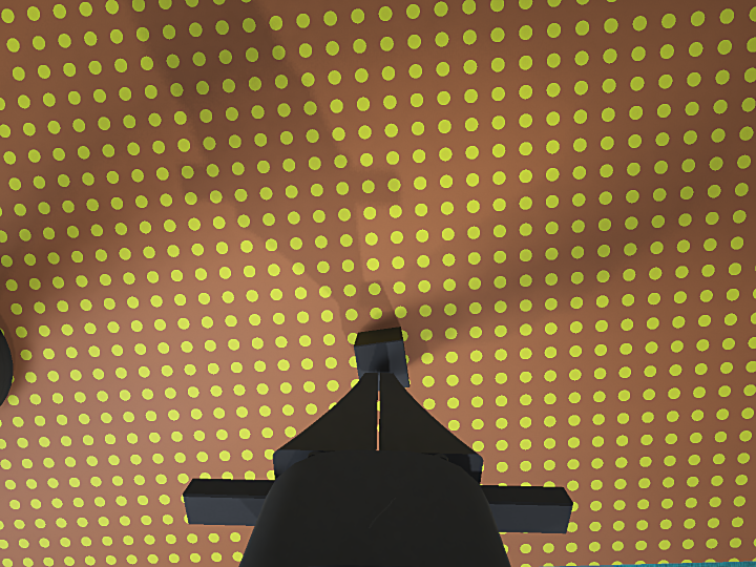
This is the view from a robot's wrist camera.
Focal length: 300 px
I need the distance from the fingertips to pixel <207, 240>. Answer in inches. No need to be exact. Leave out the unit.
5
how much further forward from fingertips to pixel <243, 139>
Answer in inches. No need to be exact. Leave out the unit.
2
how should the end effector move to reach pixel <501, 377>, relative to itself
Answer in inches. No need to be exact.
right 3, down 1, forward 1
